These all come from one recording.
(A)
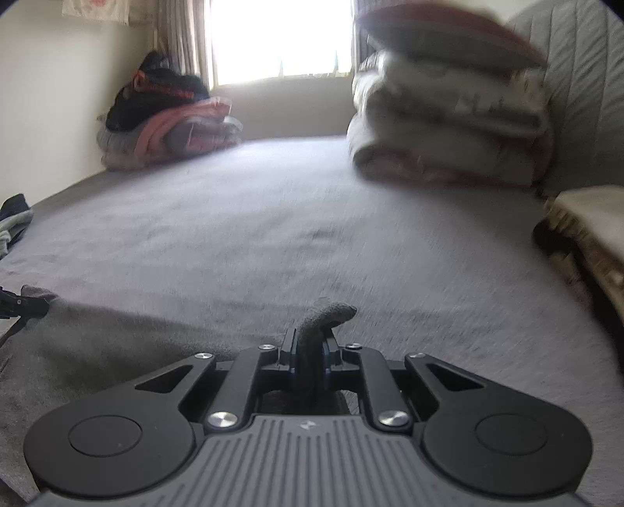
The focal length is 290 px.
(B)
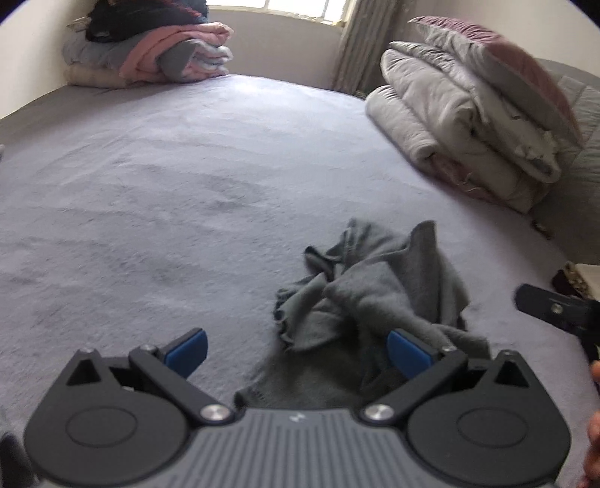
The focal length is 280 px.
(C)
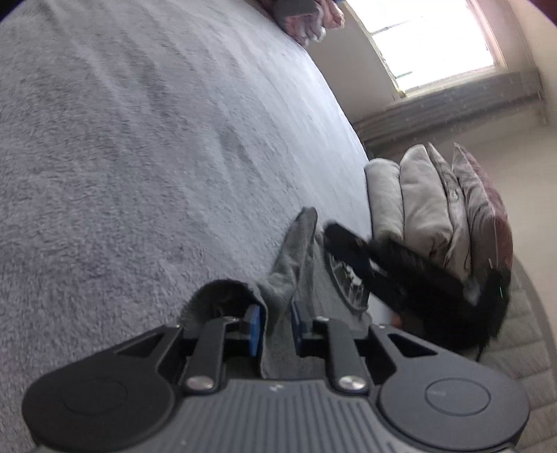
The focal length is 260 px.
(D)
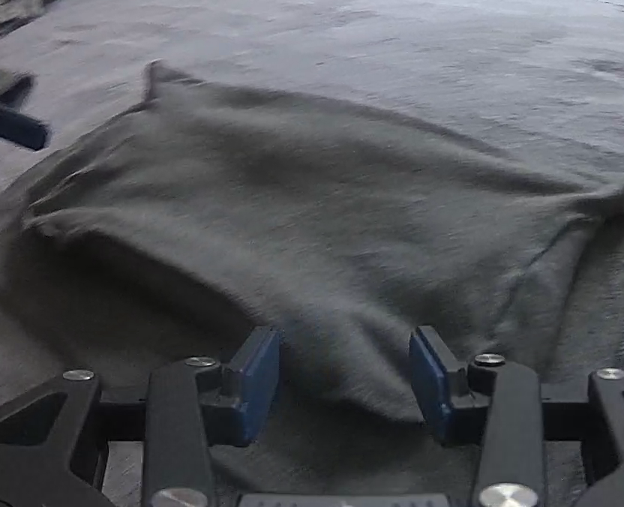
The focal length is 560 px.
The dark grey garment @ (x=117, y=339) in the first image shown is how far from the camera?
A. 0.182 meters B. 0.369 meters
A. 0.182 meters
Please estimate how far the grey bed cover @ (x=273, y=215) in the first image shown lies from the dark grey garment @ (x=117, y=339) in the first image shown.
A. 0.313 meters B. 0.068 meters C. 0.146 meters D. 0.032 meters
A. 0.313 meters
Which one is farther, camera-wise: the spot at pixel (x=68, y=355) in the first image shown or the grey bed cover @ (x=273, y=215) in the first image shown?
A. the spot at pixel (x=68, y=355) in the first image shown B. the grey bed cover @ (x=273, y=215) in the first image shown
B. the grey bed cover @ (x=273, y=215) in the first image shown
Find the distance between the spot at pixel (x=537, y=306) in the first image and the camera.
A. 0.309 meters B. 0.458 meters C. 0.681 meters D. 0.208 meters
D. 0.208 meters
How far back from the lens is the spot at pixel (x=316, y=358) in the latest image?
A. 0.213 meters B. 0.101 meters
A. 0.213 meters
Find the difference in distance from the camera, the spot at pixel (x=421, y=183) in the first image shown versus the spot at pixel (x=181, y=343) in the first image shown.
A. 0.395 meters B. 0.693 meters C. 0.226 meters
A. 0.395 meters
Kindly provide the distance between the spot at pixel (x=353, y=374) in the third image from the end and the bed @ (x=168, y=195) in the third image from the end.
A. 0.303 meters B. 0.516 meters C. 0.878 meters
A. 0.303 meters
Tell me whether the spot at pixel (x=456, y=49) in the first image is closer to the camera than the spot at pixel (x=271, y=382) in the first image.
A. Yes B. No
B. No
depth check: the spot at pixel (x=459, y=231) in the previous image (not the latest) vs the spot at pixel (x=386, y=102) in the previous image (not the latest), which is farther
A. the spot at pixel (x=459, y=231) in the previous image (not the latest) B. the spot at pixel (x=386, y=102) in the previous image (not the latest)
B. the spot at pixel (x=386, y=102) in the previous image (not the latest)
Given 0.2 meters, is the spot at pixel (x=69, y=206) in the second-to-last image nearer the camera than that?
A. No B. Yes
B. Yes
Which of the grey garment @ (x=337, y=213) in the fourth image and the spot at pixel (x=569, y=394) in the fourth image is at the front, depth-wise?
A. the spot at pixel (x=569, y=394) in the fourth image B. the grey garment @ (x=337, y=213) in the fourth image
A. the spot at pixel (x=569, y=394) in the fourth image
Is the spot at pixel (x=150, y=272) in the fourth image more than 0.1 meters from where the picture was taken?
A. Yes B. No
A. Yes
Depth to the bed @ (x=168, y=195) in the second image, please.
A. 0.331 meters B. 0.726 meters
A. 0.331 meters
